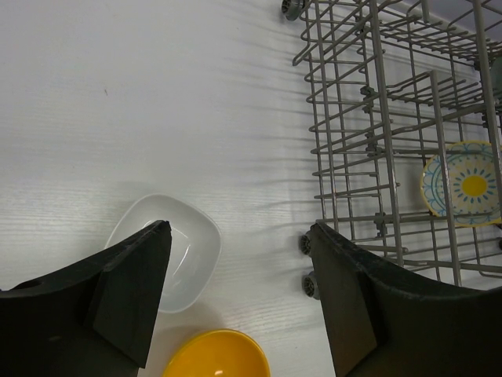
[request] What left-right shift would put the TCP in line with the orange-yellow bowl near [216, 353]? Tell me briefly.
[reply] Probably 1.3 inches left.
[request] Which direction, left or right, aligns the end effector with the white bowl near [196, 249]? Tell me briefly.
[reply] Left, that's it.
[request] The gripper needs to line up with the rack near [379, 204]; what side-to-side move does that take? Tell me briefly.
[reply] Probably 7.5 inches right.
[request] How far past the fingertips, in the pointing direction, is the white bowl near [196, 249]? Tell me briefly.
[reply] 3.2 inches.
